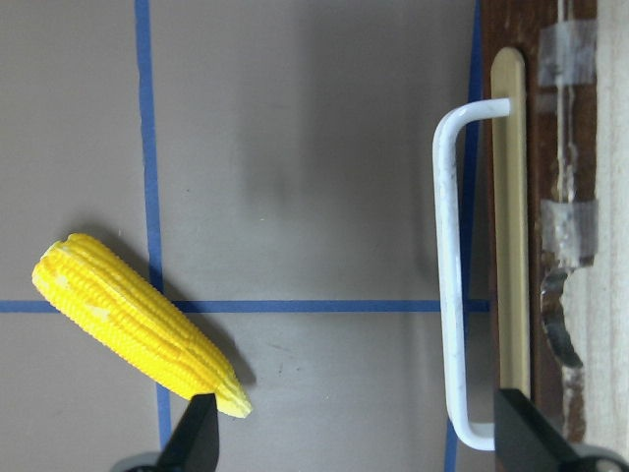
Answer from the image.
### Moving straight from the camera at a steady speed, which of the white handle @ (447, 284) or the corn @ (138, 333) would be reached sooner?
the white handle

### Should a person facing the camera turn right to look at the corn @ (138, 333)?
yes

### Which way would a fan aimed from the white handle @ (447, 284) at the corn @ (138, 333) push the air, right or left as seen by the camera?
left

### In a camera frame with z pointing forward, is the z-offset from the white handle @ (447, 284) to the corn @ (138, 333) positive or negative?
positive

